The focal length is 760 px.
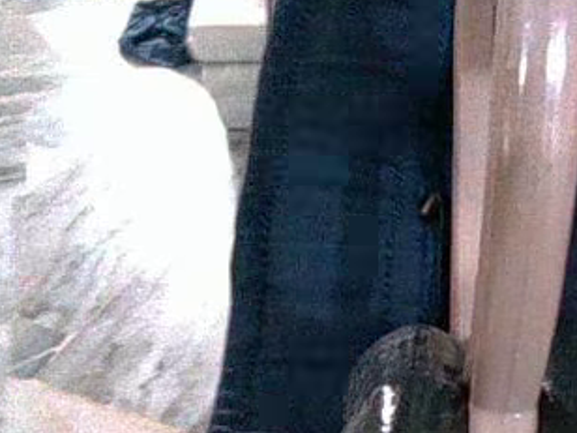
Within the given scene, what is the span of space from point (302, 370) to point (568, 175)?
0.06m

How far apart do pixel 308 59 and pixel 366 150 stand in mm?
20

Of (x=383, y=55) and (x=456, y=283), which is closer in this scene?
(x=456, y=283)

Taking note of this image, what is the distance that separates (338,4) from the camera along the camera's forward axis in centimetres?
13.7

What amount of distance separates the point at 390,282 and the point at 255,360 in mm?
24

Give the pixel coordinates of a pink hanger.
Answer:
(521, 137)

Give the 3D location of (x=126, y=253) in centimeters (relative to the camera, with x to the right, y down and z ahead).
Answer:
(-25.8, 6.5, 128.4)

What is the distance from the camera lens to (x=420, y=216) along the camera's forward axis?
0.396 feet

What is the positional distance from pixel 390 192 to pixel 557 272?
60 millimetres

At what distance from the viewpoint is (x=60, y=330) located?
1.15 meters

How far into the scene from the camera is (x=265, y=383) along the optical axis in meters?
0.11

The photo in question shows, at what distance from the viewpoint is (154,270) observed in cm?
124.8

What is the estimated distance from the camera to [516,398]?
0.214 ft

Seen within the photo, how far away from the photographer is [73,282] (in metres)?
1.24

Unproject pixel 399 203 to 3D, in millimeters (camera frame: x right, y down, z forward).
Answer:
(18, -2, 123)

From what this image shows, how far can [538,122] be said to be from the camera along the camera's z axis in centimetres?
6.5

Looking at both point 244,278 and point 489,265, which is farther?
point 244,278

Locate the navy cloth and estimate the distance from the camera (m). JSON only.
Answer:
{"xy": [336, 137], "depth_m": 0.129}

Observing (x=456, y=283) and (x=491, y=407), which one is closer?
(x=491, y=407)
